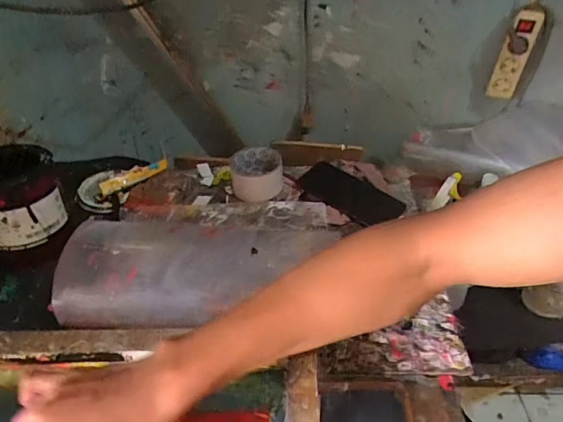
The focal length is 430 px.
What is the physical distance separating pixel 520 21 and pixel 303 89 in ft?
1.43

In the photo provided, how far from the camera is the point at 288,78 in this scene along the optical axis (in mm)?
946

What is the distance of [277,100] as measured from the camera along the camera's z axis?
1.03 metres

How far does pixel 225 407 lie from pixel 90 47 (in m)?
0.81

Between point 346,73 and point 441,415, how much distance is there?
0.72 meters

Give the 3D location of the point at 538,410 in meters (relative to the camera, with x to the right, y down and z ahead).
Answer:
(0.613, 0.477, 1.027)

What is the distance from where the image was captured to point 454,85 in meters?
0.96

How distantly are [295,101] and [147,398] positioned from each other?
833mm

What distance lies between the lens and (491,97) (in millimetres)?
886

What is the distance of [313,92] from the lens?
985mm

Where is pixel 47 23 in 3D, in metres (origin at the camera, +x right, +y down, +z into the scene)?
(-0.483, -0.386, 0.882)

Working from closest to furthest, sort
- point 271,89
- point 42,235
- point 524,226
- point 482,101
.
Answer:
point 524,226, point 42,235, point 482,101, point 271,89

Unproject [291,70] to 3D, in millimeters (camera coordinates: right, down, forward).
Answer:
(21, -303, 925)

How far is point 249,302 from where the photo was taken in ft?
1.08

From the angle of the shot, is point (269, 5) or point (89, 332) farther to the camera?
point (269, 5)

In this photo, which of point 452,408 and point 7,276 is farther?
point 7,276

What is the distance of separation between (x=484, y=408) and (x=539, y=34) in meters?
0.83

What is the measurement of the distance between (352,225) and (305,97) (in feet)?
1.54

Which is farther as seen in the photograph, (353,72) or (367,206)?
(353,72)

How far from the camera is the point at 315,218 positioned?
63.5 cm

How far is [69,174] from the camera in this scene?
79.2 centimetres

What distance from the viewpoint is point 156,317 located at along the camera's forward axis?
1.537ft

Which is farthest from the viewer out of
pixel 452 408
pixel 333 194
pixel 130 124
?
pixel 130 124
